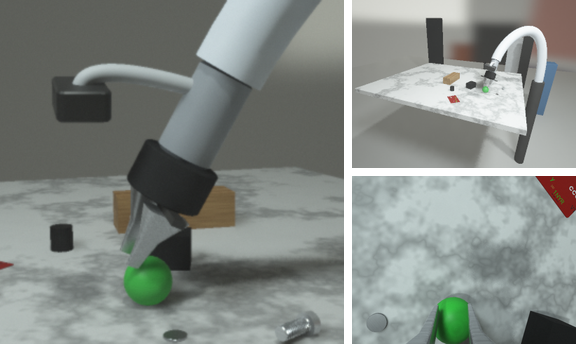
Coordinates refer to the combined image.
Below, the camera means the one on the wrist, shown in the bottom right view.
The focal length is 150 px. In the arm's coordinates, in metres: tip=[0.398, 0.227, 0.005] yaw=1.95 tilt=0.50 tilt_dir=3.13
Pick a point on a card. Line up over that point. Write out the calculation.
Card: pixel (561, 192)
Going straight down, the gripper lands at: (452, 305)
Offset right in the picture ~ 0.154 m
Offset up in the picture ~ 0.128 m
Picture right, in the arm's axes = (cos(yaw), sin(yaw)) = (cos(1.95), sin(1.95)) = (-0.370, 0.929)
Picture up, in the arm's axes = (-sin(yaw), cos(yaw)) = (-0.929, -0.370)
Move = offset right * picture right + offset up * picture up = 0.154 * (-0.370, 0.929) + 0.128 * (-0.929, -0.370) = (-0.176, 0.096) m
New position = tip + move = (0.398, 0.227) + (-0.176, 0.096) = (0.222, 0.323) m
Distance to move = sqrt((-0.176)**2 + 0.096**2) = 0.200 m
Already lined up (within 0.02 m)? 0.200 >= 0.02, so no
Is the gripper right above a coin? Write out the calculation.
Coin: pixel (377, 322)
Going straight down, the gripper lands at: (452, 305)
Offset right in the picture ~ -0.072 m
Offset up in the picture ~ -0.020 m
Picture right, in the arm's axes = (cos(yaw), sin(yaw)) = (cos(1.95), sin(1.95)) = (-0.370, 0.929)
Picture up, in the arm's axes = (-sin(yaw), cos(yaw)) = (-0.929, -0.370)
Move = offset right * picture right + offset up * picture up = -0.072 * (-0.370, 0.929) + (-0.020) * (-0.929, -0.370) = (0.045, -0.059) m
New position = tip + move = (0.398, 0.227) + (0.045, -0.059) = (0.443, 0.168) m
Distance to move = sqrt(0.045**2 + (-0.059)**2) = 0.074 m
Lined up (within 0.02 m)? 0.074 >= 0.02, so no
